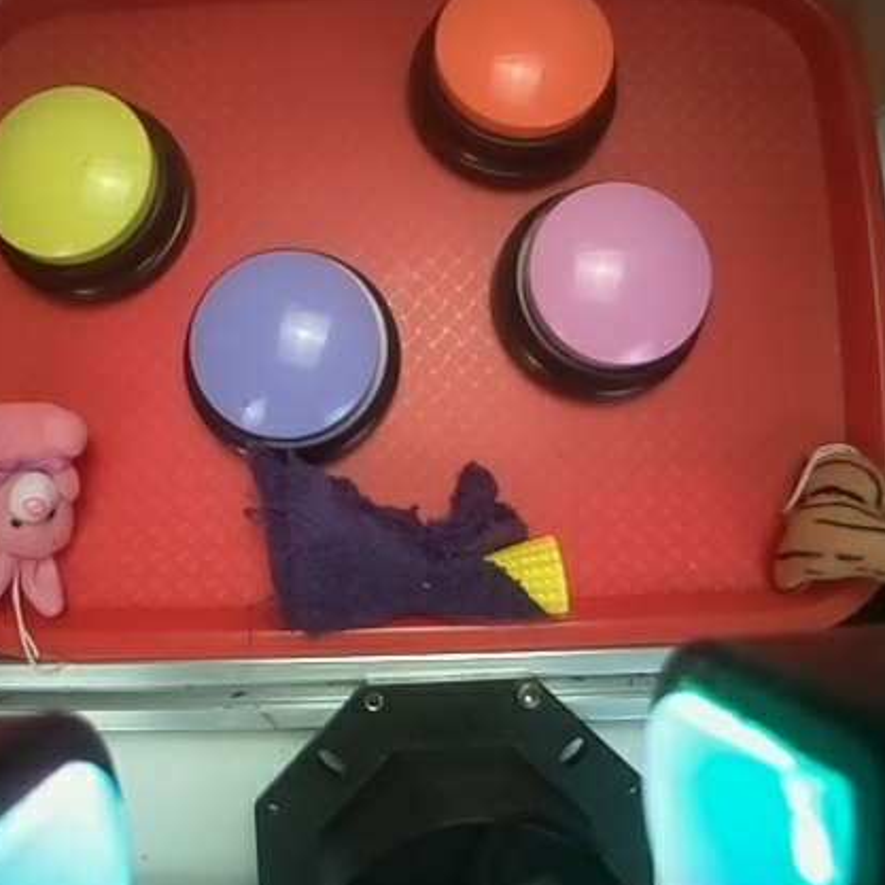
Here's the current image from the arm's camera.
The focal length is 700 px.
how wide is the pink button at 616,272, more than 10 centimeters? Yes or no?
No
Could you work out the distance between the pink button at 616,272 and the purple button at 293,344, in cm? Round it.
Roughly 12 centimeters
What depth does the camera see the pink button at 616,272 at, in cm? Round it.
Roughly 26 centimeters
